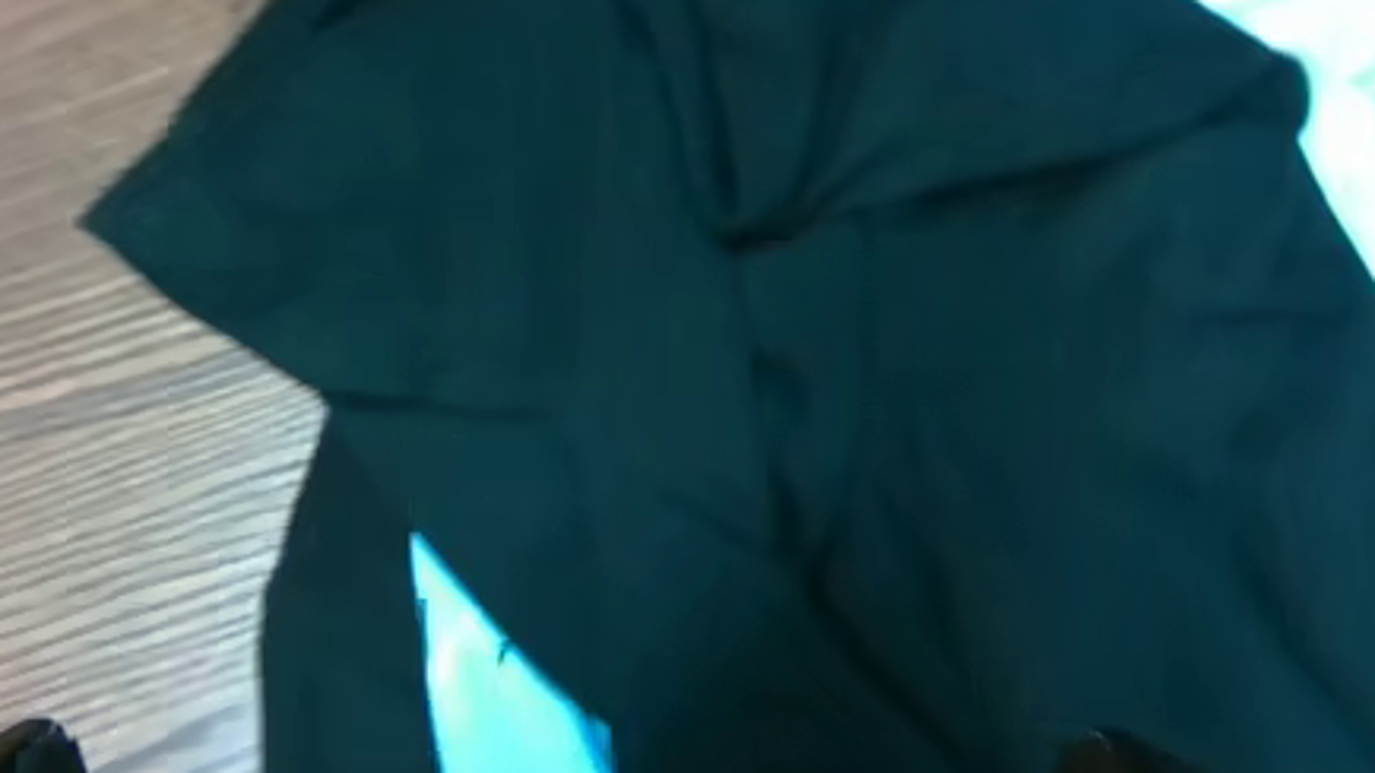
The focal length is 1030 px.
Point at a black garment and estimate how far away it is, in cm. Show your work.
Pixel: (752, 204)
Edge pixels: (586, 704), (1298, 149)
Size in pixels = √((1298 - 586)² + (704 - 149)²) = 903 px
True size ≈ 20.3 cm
Distance = focal length · true size / size in pixels = 1030 · 20.3 / 903 = 23.2 cm
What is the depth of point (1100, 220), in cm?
22.2
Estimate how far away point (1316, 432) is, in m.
0.217
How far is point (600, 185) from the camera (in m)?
0.233
